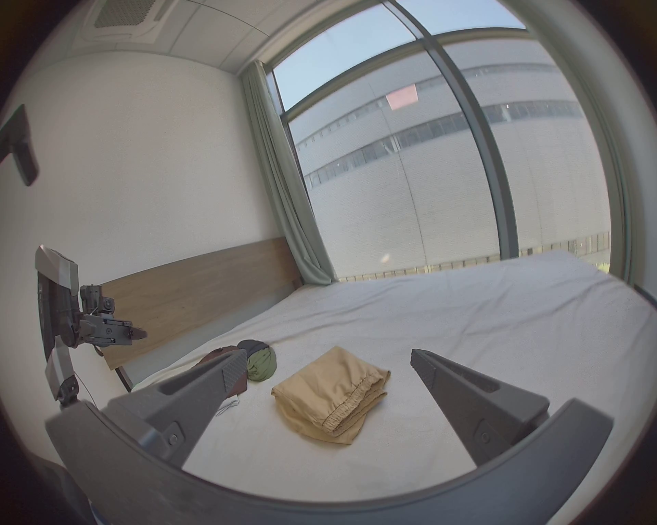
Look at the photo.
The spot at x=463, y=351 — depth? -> ~36.6 cm.
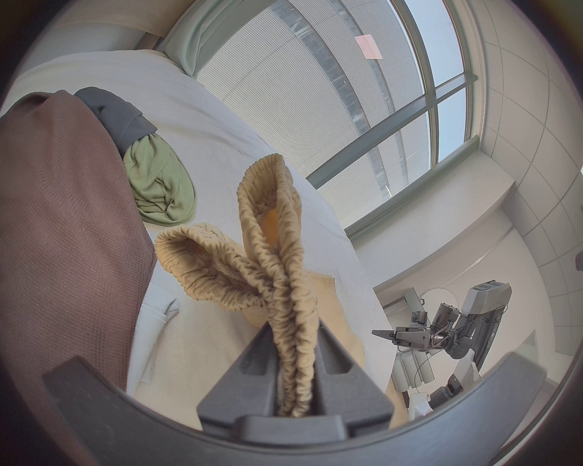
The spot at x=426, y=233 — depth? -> ~159.5 cm.
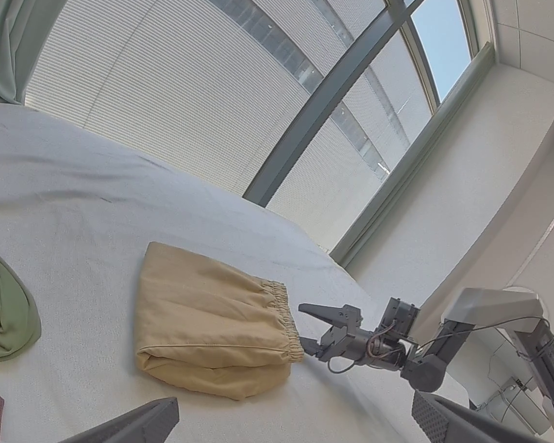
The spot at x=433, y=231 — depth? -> ~182.9 cm.
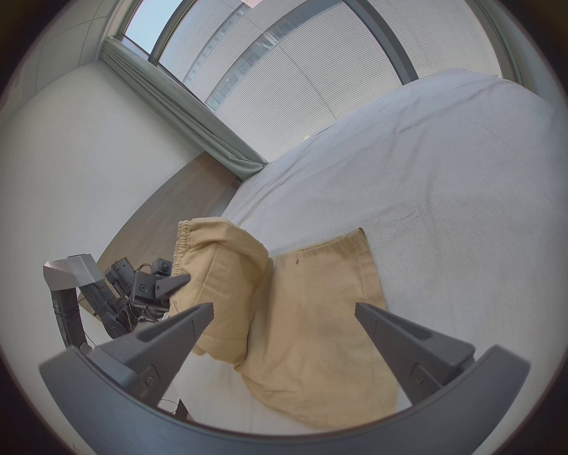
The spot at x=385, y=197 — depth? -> ~24.6 cm.
